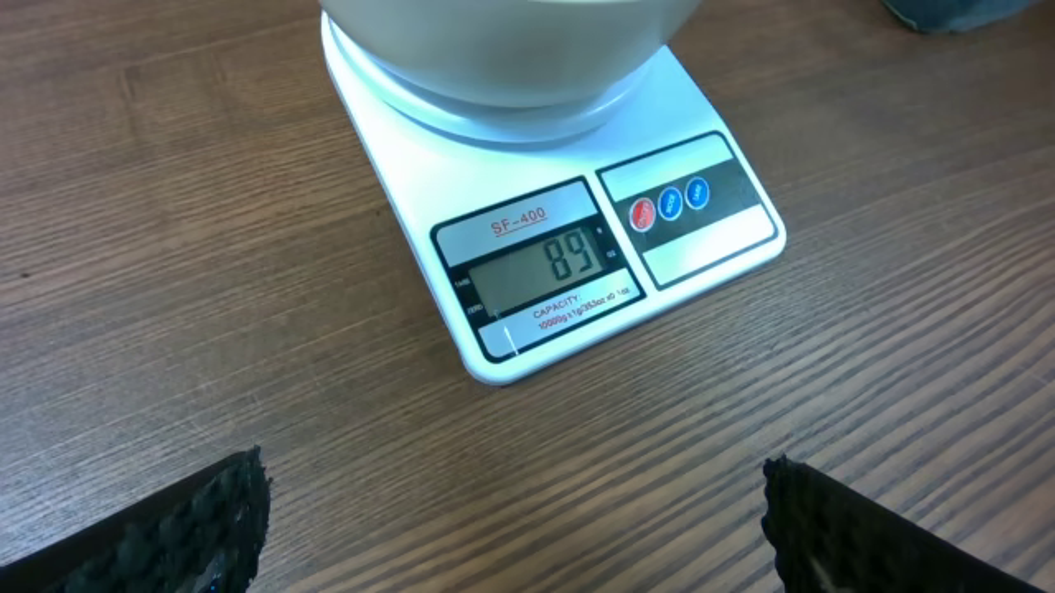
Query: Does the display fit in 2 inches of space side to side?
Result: yes
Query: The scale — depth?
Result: 8.4 inches
